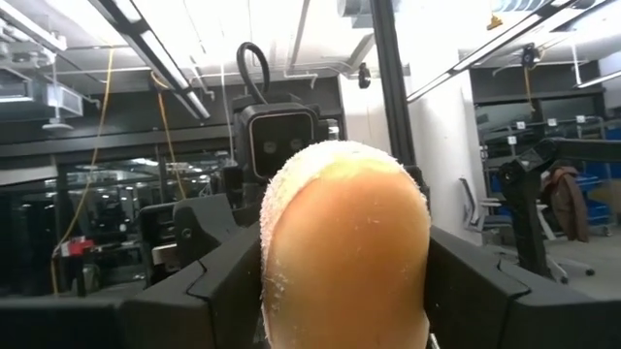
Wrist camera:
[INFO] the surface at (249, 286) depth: 0.081 m
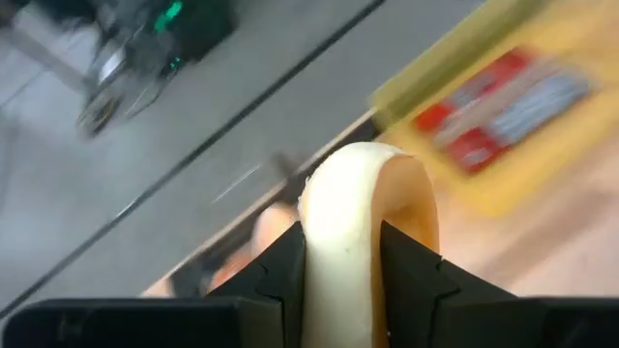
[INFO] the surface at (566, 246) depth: 0.287 m
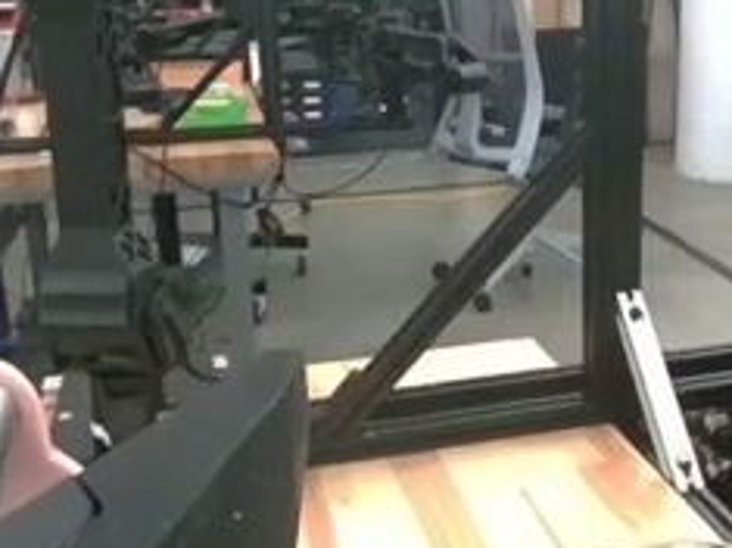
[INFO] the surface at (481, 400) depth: 0.805 m
